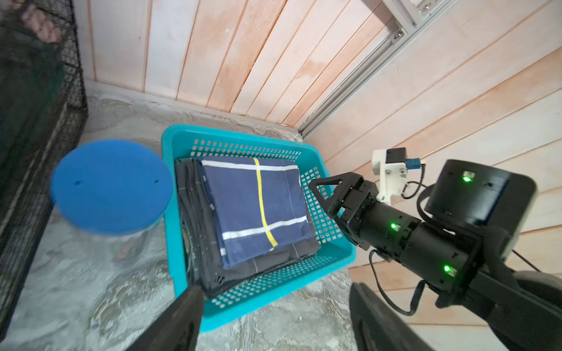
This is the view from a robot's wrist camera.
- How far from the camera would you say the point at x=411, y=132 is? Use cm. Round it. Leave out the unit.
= 47
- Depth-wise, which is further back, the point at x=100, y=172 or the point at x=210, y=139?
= point at x=210, y=139
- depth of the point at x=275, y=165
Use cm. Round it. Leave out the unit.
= 39
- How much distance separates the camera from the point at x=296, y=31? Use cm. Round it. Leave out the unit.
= 40
